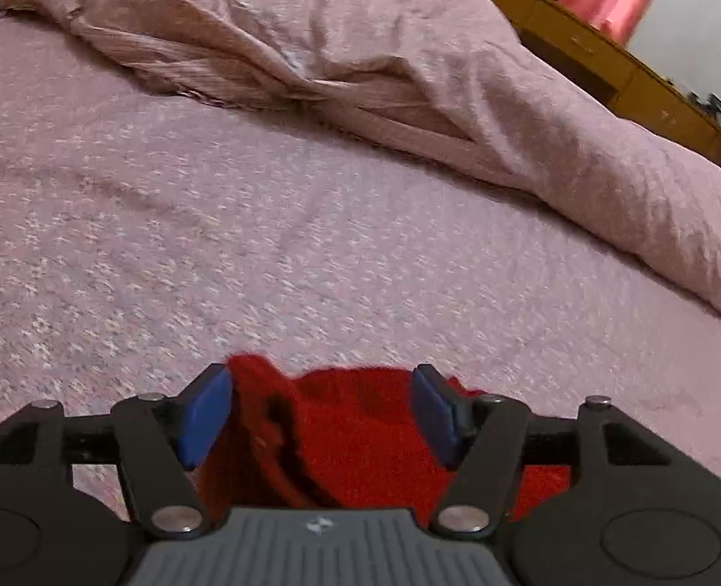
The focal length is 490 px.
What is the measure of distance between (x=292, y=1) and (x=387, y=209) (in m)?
0.29

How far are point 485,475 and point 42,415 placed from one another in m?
0.09

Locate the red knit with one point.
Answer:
(355, 439)

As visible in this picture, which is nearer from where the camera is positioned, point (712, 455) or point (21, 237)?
point (21, 237)

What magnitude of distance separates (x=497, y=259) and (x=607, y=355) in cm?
16.6

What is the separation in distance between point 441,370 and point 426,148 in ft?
1.04

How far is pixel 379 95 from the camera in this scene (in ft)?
1.72

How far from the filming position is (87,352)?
249 mm

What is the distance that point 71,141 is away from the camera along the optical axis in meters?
0.37

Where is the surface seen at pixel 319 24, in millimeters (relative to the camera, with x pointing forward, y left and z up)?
(517, 44, 320)

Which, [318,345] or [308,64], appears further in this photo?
[308,64]

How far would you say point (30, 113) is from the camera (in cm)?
36.8

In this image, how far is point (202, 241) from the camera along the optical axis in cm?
35.6

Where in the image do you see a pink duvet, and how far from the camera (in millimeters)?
[355, 36], 523 millimeters

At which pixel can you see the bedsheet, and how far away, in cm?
(63,257), 28.6 cm

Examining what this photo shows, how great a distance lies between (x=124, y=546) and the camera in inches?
2.04

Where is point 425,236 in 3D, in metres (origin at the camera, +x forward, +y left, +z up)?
(0.492, -0.067, 0.057)

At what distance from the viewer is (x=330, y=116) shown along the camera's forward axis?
1.832ft

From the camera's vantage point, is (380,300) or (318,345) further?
(380,300)

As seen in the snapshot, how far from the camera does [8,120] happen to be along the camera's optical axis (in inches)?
13.70
